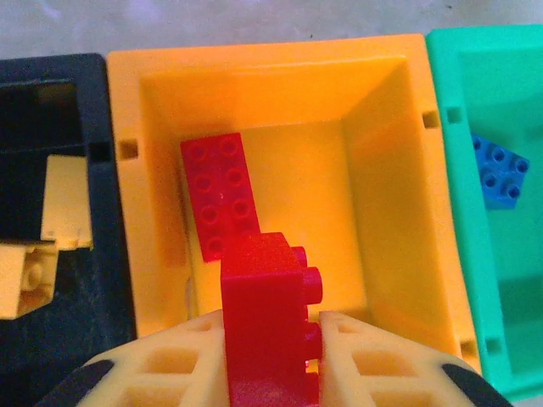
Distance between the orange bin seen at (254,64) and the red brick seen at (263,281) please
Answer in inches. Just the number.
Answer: 3.2
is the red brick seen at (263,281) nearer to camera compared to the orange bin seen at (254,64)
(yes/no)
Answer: yes
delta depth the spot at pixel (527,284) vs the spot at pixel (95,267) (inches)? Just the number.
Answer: 4.0
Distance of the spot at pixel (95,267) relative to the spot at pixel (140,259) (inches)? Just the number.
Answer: 0.6
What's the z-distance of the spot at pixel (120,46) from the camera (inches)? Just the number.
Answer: 7.5
